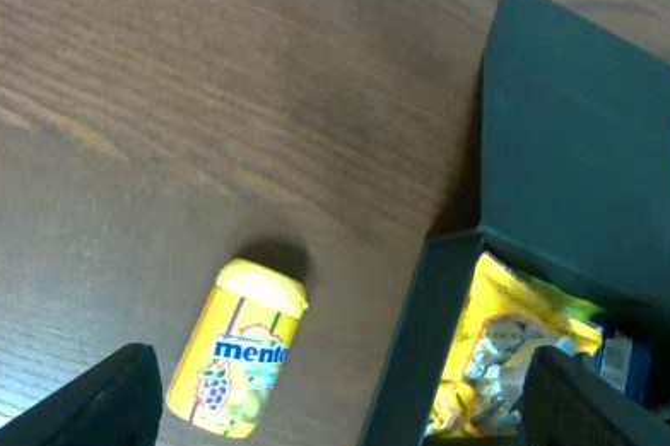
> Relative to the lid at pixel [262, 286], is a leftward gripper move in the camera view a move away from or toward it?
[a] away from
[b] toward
b
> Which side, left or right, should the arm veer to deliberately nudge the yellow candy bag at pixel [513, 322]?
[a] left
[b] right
b
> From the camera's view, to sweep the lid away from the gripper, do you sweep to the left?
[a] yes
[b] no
a
